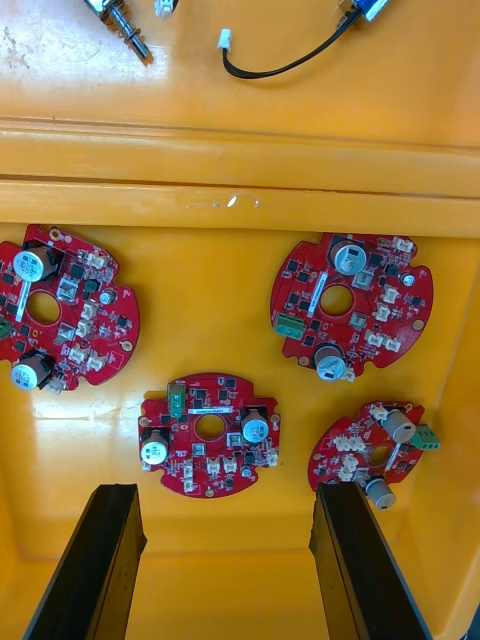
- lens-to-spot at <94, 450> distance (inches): 10.4
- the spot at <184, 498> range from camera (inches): 11.3
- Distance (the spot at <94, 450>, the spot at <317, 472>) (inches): 6.0
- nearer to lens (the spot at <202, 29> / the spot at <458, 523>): spot at <202, 29>
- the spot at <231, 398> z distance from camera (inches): 9.8
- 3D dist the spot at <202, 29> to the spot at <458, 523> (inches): 12.7
